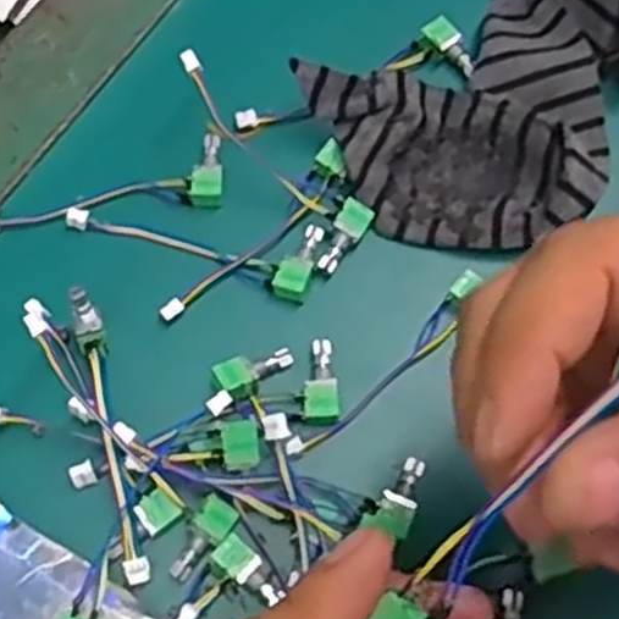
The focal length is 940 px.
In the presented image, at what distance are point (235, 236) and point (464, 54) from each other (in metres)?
0.12

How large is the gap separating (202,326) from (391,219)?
8.0 centimetres

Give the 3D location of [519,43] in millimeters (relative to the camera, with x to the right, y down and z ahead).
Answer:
(78, -101, 362)

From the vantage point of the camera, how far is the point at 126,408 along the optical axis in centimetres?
32.0

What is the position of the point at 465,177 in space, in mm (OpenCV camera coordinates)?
(58, -50, 359)

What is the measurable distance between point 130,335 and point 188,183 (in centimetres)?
6.1

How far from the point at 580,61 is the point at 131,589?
247mm

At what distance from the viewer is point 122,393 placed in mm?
322

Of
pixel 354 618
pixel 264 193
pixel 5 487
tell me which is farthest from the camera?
pixel 264 193

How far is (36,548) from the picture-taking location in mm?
293

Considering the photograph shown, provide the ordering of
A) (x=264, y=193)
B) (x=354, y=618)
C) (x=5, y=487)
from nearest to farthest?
(x=354, y=618) < (x=5, y=487) < (x=264, y=193)

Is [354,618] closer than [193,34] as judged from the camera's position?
Yes

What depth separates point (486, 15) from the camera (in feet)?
1.23

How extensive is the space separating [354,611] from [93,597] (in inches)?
5.08

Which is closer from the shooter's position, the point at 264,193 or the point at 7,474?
the point at 7,474

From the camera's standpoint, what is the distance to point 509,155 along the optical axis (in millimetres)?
357

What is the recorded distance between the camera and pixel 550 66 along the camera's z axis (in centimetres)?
35.8

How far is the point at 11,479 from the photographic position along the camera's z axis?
30.3 cm

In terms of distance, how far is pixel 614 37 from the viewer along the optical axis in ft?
1.20

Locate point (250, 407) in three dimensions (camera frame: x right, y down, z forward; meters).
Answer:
(-0.020, 0.033, 0.317)

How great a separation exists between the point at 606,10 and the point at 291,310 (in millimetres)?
168

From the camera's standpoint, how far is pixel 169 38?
0.38 meters
